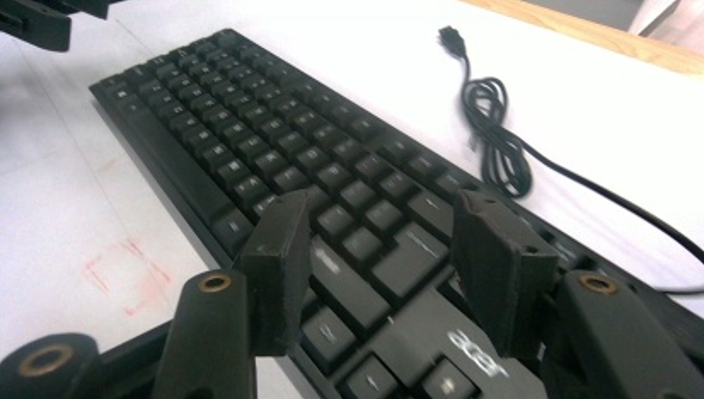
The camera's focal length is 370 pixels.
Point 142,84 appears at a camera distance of 0.271 meters.
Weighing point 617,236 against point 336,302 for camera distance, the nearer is point 336,302.
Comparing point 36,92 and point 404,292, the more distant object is point 36,92.
